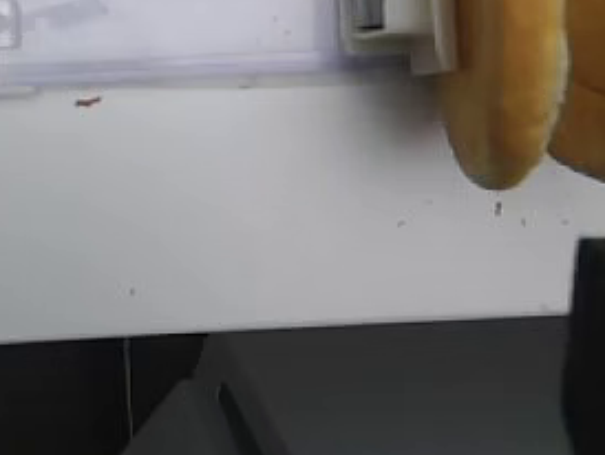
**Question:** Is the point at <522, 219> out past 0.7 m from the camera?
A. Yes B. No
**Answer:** B. No

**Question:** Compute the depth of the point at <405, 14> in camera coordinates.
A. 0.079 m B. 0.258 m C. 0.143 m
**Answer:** B. 0.258 m

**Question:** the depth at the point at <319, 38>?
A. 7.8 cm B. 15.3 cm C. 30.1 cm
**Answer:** C. 30.1 cm

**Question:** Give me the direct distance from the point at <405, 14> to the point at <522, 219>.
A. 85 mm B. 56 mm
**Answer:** A. 85 mm

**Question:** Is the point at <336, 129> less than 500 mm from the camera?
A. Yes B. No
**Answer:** A. Yes

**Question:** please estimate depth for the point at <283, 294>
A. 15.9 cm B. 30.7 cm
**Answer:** B. 30.7 cm

